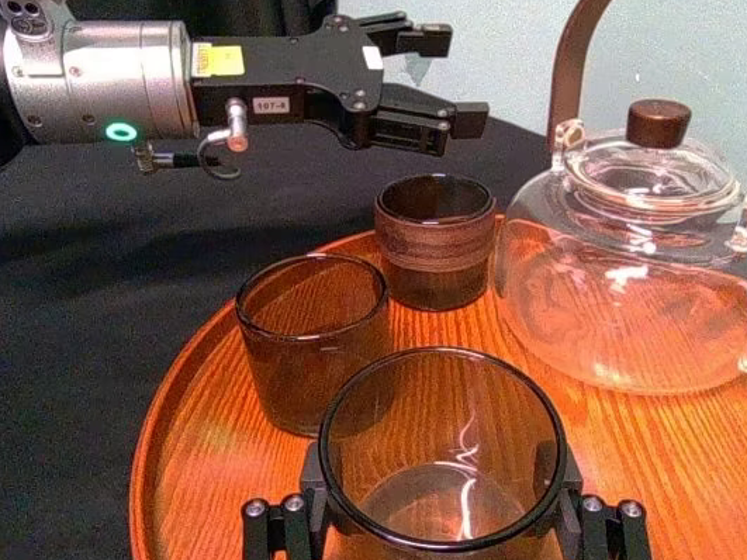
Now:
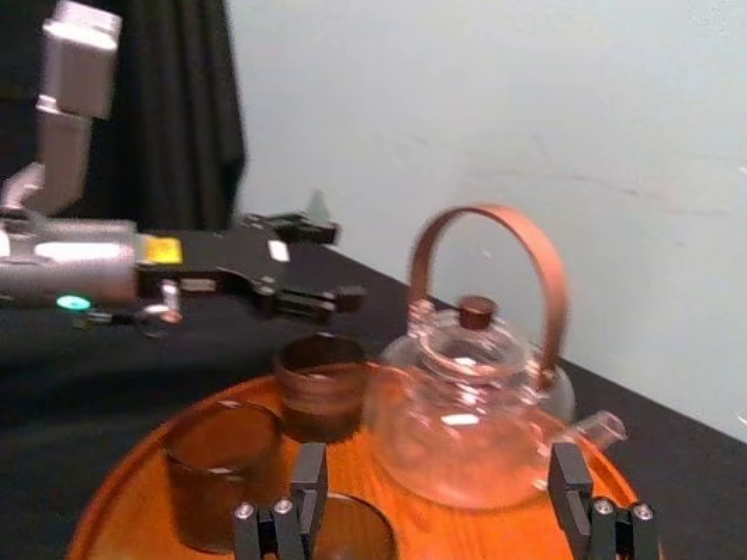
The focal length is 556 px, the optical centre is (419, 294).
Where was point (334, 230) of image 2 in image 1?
[446, 33]
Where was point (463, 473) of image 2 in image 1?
[632, 348]
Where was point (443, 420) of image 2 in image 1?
[603, 275]
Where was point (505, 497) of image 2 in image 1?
[691, 381]
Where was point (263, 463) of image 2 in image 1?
[365, 330]
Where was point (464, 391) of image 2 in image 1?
[637, 235]
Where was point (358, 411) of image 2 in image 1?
[482, 269]
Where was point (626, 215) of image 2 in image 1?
out of view
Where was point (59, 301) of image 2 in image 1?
[104, 131]
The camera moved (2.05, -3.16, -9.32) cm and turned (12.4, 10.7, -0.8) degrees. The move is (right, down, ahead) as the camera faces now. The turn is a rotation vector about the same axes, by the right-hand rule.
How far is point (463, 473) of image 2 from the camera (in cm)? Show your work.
Match in image 1: (632, 348)
Lens distortion: small
Corrected for the turn = (632, 348) rotated by (-12.4, -10.7, 0.8) degrees = (524, 470)
Shift in x = 524 − 463 = 61 px
Pixels from centre = 524 − 419 = 105 px
Depth = (focal length × move right − pixels from centre × move ahead) ÷ shift = (556 × 2.05 − 105 × (-9.32)) ÷ 61 = (1139.8 − (-978.6)) ÷ 61 = 2118.4 ÷ 61 = 34.7 cm
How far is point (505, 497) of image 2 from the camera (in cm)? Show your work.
Match in image 1: (691, 381)
Lens distortion: small
Corrected for the turn = (691, 381) rotated by (-12.4, -10.7, 0.8) degrees = (581, 503)
Shift in x = 581 − 505 = 76 px
Pixels from centre = 581 − 419 = 162 px
Depth = (focal length × move right − pixels from centre × move ahead) ÷ shift = (556 × 2.05 − 162 × (-9.32)) ÷ 76 = (1139.8 − (-1509.84)) ÷ 76 = 2649.64 ÷ 76 = 34.9 cm
